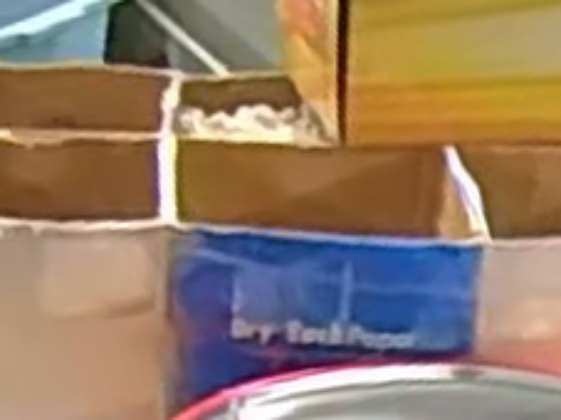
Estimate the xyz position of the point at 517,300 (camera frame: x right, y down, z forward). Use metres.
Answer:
(0.092, 0.035, 0.716)

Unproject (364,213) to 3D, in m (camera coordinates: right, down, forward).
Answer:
(0.039, 0.002, 0.858)

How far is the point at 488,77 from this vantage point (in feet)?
2.705

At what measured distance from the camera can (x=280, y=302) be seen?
2.349ft

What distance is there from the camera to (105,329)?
2.349ft

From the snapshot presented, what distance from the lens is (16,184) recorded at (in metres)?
0.835

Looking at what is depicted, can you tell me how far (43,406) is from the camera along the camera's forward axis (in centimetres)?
72.6

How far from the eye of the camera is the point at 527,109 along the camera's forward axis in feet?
2.725

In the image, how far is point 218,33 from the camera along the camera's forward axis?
1235 millimetres

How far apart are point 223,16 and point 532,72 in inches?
17.06

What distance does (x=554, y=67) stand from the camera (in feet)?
2.717

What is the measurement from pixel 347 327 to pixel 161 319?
7.3cm

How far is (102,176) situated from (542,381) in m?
0.229

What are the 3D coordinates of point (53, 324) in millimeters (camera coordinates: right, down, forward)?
(-89, 45, 715)

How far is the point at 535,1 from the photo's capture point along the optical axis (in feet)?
2.679

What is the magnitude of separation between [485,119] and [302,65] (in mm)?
126
